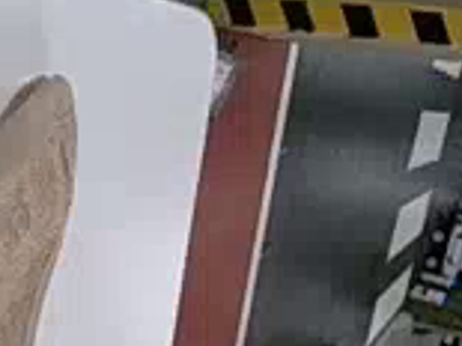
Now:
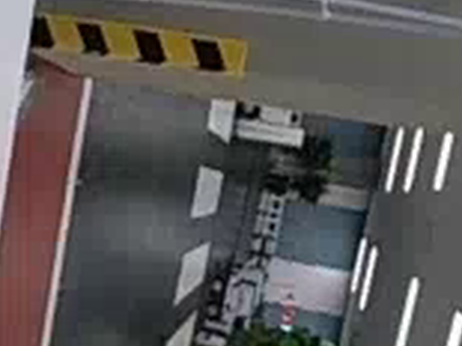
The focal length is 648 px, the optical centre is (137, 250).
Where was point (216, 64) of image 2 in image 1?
[439, 36]
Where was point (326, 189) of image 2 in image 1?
out of view
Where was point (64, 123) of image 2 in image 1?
[267, 92]
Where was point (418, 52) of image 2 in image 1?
out of view
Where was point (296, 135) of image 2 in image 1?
out of view
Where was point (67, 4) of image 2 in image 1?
out of view
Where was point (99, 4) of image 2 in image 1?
out of view
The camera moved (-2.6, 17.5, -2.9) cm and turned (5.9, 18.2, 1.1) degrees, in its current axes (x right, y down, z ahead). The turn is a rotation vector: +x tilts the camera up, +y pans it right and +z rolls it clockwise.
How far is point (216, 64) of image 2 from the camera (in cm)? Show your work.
Match in image 1: (439, 36)
Lens distortion: small
Corrected for the turn = (439, 36) rotated by (-5.9, -18.2, -1.1) degrees = (206, 120)
Parallax in y = 120 - 64 = 56 px
Pixels from centre = 120 - 250 = -130 px
Depth = (focal length * move down - pixels from centre * move ahead) / parallax = (648 * 17.5 - (-130) * (-2.9)) / 56 = (11340 - 377) / 56 = 10963 / 56 = 195.8 cm
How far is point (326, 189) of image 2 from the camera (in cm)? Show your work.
Match in image 1: out of view, so can't triangulate
Depth by eye: about 1414.6 cm
